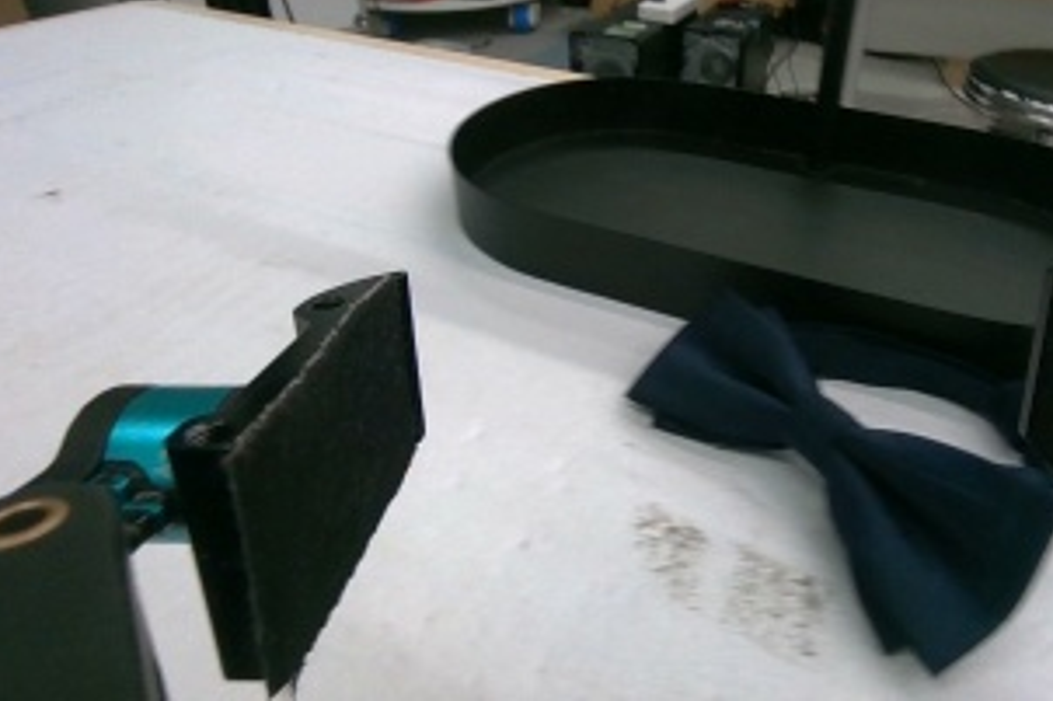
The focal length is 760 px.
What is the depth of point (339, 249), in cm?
30.7
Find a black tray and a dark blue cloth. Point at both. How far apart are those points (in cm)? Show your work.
Black tray: at (650, 190), depth ≈ 35.3 cm
Dark blue cloth: at (946, 517), depth ≈ 17.2 cm
Difference across the image ≈ 11.6 cm
Depth difference = 35.3 − 17.2 = 18.1 cm
Distance = √(difference across the image² + depth difference²) = √(11.6² + 18.1²) = 21.5 cm
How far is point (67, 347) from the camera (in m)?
0.250
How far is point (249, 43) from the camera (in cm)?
54.8
